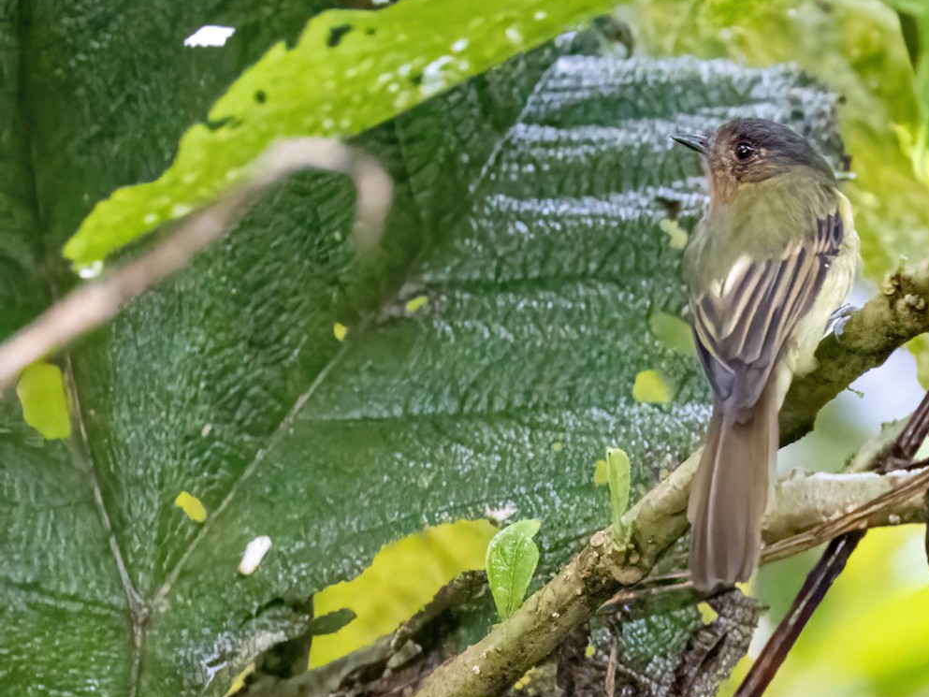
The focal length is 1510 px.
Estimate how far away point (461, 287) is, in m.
0.436
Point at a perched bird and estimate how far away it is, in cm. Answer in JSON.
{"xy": [758, 321], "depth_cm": 37.2}
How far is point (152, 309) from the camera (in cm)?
43.0
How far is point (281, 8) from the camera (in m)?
0.431
